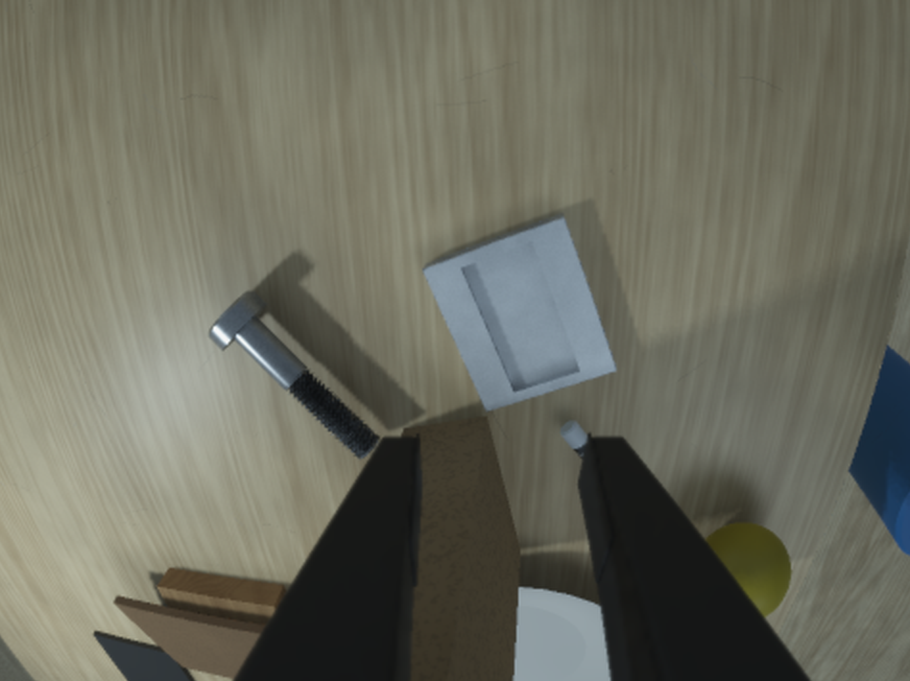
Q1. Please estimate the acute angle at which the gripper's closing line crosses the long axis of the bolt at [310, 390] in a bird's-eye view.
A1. 47 deg.

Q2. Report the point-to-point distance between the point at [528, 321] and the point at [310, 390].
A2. 10.4 centimeters.

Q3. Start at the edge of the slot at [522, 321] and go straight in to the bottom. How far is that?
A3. 0.4 centimeters.

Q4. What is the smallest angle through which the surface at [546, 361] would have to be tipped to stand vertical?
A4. 90 deg.

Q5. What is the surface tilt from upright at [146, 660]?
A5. 90 deg.

